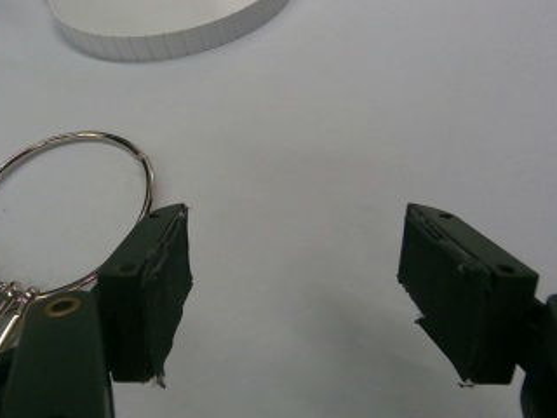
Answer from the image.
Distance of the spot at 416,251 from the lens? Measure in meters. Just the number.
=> 0.090
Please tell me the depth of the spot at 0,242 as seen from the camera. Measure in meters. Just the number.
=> 0.158
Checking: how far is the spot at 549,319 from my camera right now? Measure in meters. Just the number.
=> 0.064
